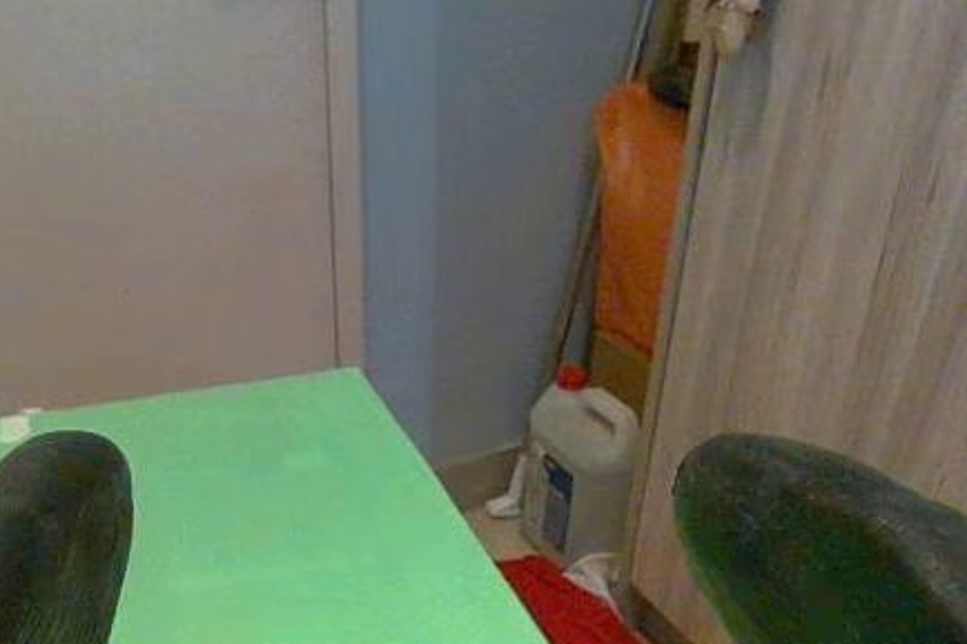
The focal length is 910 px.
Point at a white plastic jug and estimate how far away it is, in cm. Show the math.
Pixel: (582, 426)
Edges: (570, 563), (588, 388)
Apparent size = sqrt((588 - 570)^2 + (563 - 388)^2) = 176 px
Physical size: about 21.7 cm
Depth = focal length * physical size / apparent size = 910 * 21.7 / 176 = 112.2 cm
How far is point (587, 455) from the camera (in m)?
1.062
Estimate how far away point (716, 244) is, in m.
0.831
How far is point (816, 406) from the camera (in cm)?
76.2
